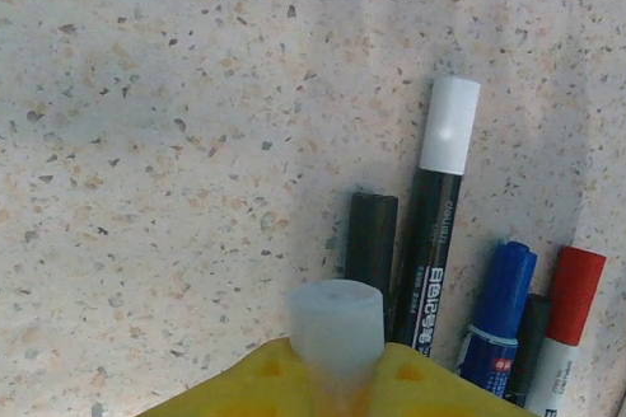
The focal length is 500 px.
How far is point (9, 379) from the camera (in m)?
0.132
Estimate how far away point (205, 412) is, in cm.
6.7
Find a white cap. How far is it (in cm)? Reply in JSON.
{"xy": [454, 97], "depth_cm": 15.7}
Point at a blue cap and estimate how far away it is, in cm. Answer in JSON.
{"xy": [500, 309], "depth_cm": 18.0}
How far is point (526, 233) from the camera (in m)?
0.198
